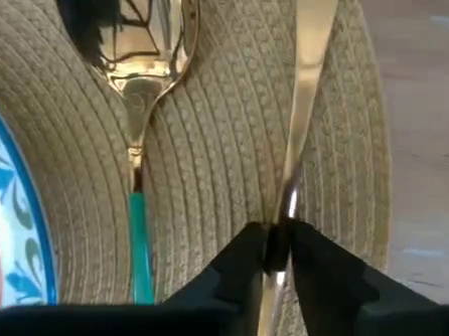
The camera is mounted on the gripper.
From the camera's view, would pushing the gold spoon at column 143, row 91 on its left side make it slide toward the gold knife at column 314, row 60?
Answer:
yes
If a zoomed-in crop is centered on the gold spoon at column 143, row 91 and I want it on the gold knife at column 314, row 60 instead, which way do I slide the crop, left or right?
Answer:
right
